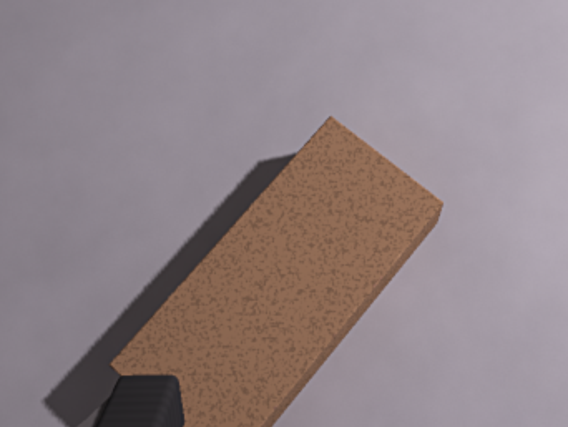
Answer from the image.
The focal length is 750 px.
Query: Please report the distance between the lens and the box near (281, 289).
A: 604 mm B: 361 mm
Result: B
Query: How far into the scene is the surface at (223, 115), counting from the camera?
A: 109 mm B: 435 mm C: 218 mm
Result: B
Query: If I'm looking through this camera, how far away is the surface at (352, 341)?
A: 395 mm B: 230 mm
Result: A
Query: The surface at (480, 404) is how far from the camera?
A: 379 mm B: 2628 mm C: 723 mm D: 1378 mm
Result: A
